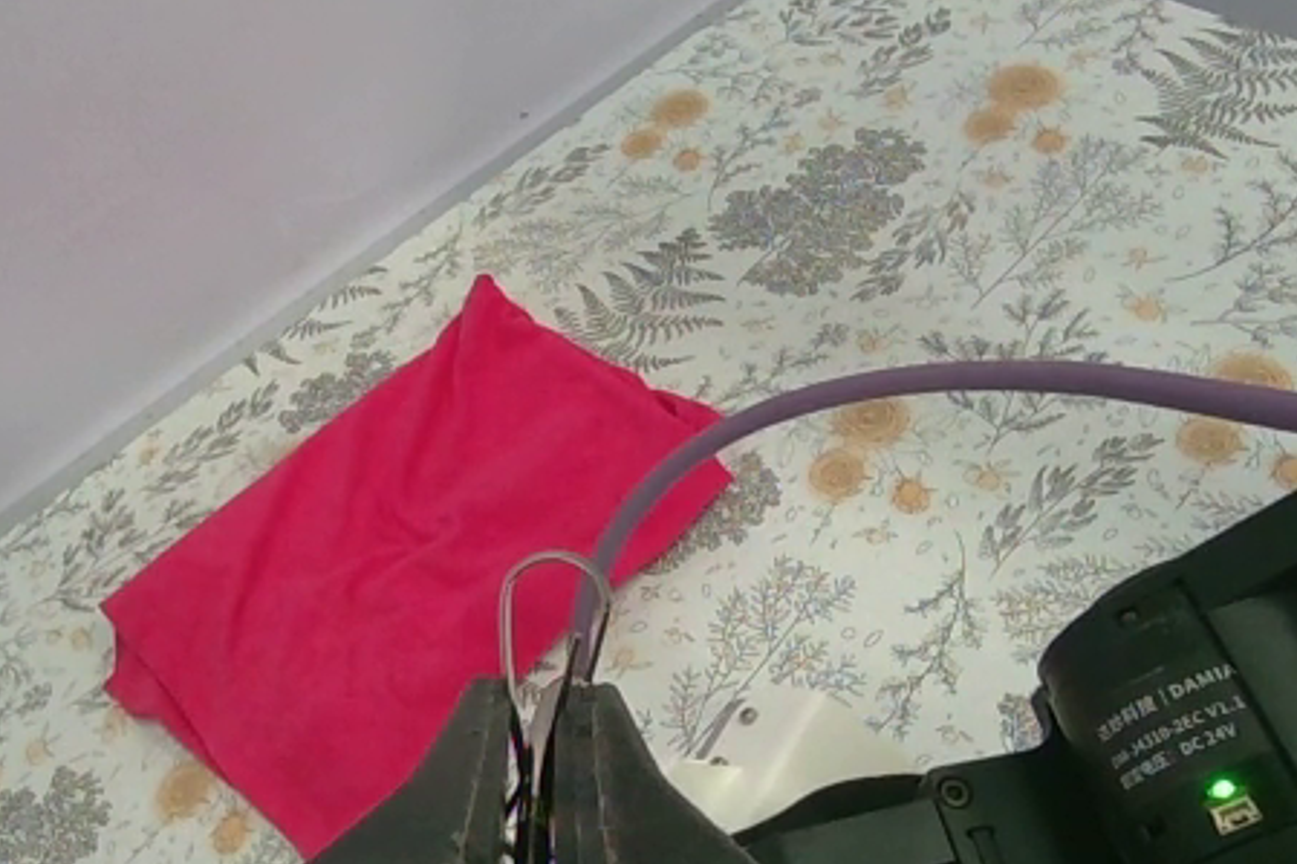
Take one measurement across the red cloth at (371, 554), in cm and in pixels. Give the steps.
Physical size ≈ 30.2 cm
Edge pixels: (200, 756), (559, 336)
Size in pixels = √((559 − 200)² + (756 − 336)²) = 553 px
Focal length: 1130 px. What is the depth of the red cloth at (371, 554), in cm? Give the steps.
Depth = focal length × physical size ÷ size in pixels = 1130 × 30.2 ÷ 553 = 61.7 cm
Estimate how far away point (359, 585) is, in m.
0.588
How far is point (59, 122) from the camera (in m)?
0.607
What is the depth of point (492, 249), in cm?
73.3
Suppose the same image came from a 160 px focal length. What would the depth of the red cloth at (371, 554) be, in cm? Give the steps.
Depth = focal length × physical size ÷ size in pixels = 160 × 30.2 ÷ 553 = 8.7 cm
